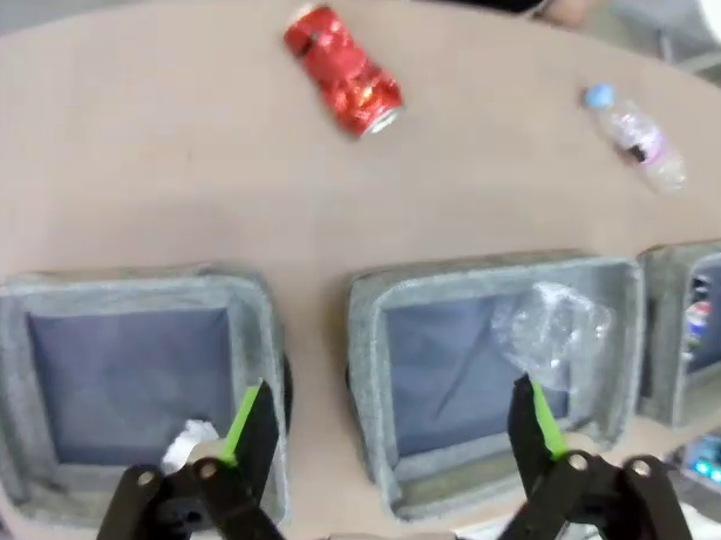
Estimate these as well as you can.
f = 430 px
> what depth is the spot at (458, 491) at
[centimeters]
Approximately 36.0 cm
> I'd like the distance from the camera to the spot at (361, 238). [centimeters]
Approximately 38.3 cm
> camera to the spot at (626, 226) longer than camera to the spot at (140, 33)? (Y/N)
Y
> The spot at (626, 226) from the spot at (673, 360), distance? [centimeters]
Approximately 17.1 cm
